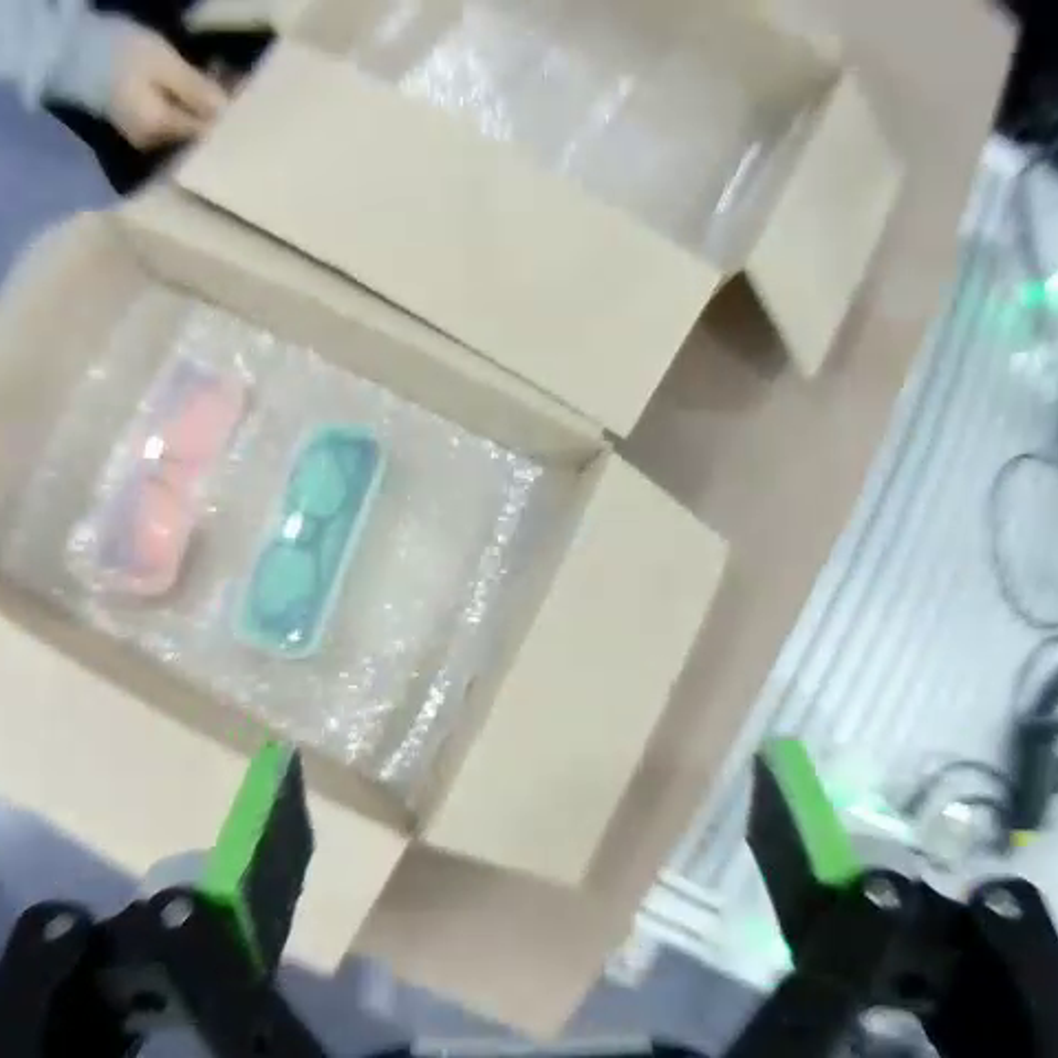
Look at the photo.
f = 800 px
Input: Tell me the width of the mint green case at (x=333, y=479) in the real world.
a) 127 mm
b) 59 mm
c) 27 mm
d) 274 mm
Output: b
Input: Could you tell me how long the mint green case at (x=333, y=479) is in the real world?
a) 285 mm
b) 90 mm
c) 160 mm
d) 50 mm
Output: c
